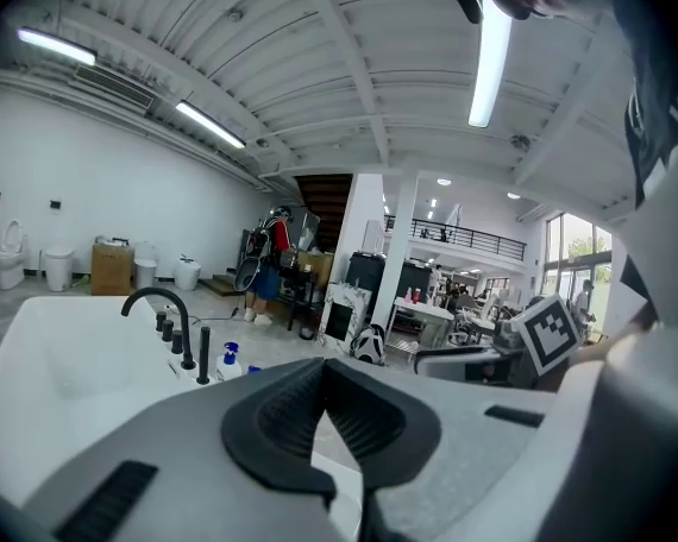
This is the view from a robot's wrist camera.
Q: Guess how far the surface at [184, 210] is from the lens. Report lengths in metres. Answer in JSON.
A: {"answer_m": 2.69}
Q: Find a capped bottle and give the pixel. Answer in JSON.
A: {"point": [227, 361]}
